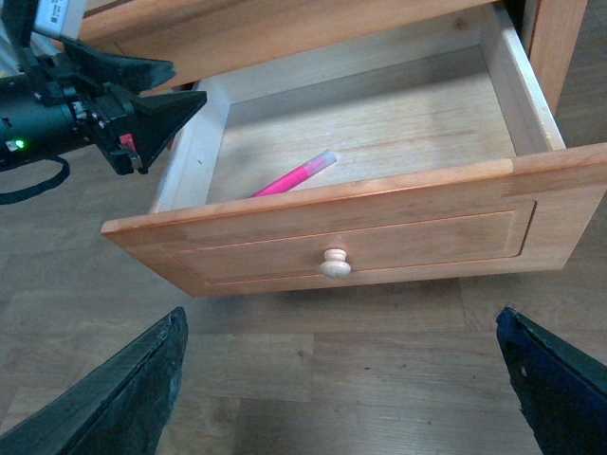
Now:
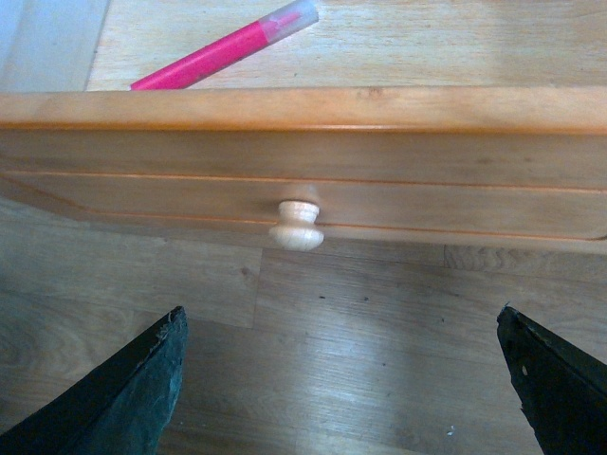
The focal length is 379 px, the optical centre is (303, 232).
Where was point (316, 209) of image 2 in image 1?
[344, 252]
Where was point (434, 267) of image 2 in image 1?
[459, 332]
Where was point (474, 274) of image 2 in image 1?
[494, 334]
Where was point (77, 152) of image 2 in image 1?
[226, 229]
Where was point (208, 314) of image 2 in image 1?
[272, 393]
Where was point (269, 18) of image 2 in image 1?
[308, 163]
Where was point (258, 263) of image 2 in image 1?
[311, 345]
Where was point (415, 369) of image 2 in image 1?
[458, 424]
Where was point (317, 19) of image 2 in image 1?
[335, 160]
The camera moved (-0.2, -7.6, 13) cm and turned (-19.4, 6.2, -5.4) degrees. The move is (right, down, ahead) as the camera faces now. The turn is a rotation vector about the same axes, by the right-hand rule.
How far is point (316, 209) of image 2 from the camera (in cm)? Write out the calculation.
Match in image 1: (344, 252)
Lens distortion: small
With the camera's turn undone = (344, 252) rotated by (19.4, -6.2, 5.4) degrees = (307, 123)
Disparity in y = 123 - 209 = -86 px
Pixels from centre = 123 - 232 = -109 px
Depth = (focal length · move down - pixels from centre · move ahead) / disparity = (379 · (-7.6) - (-109) · 13) / (-86) = (-2880.4 - (-1417)) / (-86) = -1463.4 / (-86) = 17.0 cm
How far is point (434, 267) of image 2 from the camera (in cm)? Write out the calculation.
Match in image 1: (459, 332)
Lens distortion: small
With the camera's turn undone = (459, 332) rotated by (19.4, -6.2, 5.4) degrees = (405, 212)
Disparity in y = 212 - 267 = -55 px
Pixels from centre = 212 - 232 = -20 px
Depth = (focal length · move down - pixels from centre · move ahead) / disparity = (379 · (-7.6) - (-20) · 13) / (-55) = (-2880.4 - (-260)) / (-55) = -2620.4 / (-55) = 47.6 cm
